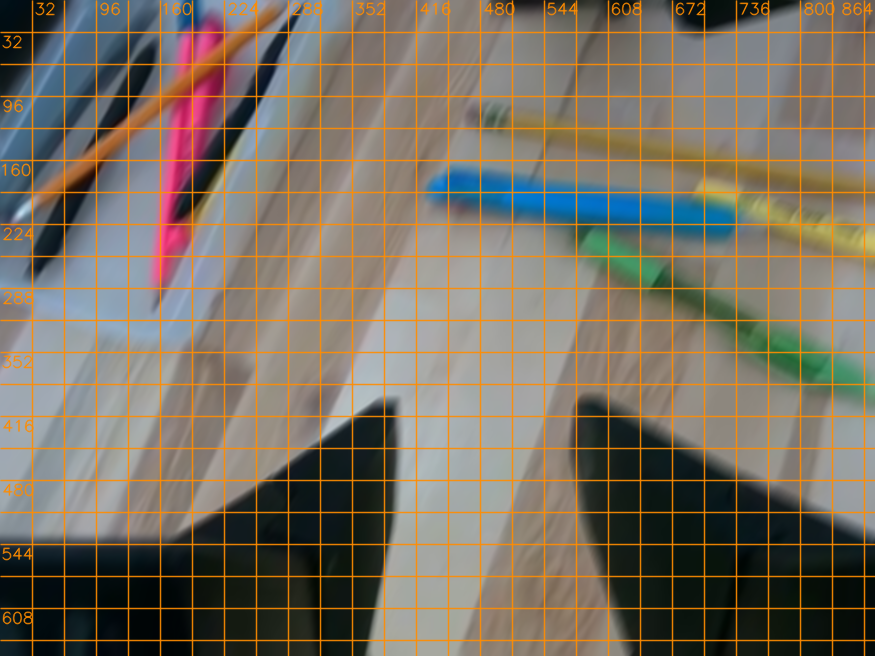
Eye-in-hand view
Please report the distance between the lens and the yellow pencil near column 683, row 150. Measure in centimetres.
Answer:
27.1 cm
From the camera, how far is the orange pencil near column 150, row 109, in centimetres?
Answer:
31.2 cm
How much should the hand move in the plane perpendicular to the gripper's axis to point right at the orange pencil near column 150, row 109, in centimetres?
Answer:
left: 15.7 cm and up: 5.3 cm
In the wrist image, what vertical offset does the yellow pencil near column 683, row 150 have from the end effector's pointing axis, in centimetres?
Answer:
up: 3.6 cm
